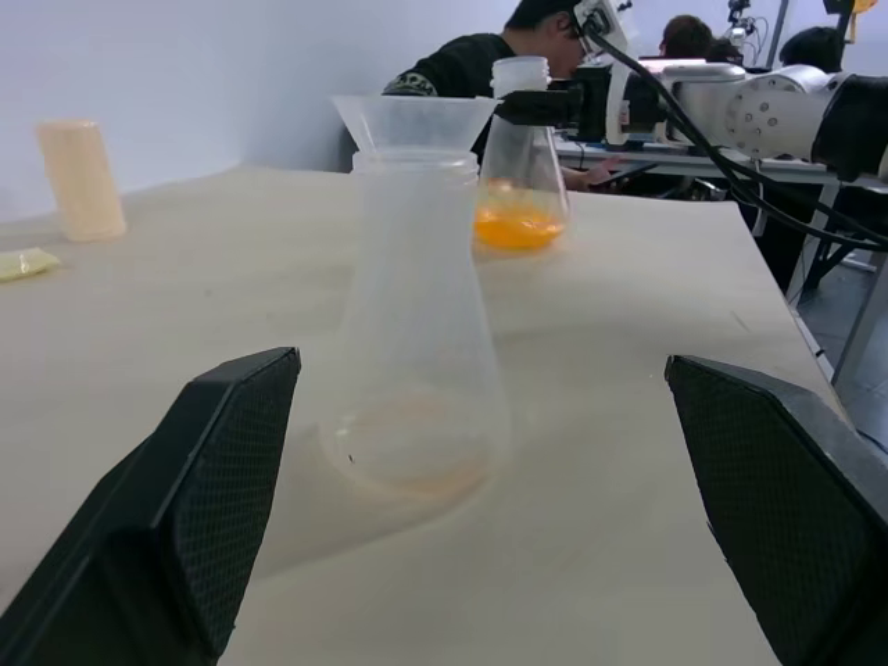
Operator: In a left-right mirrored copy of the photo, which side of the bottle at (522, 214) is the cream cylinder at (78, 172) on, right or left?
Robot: right
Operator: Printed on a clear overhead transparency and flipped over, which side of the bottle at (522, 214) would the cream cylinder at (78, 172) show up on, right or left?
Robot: right
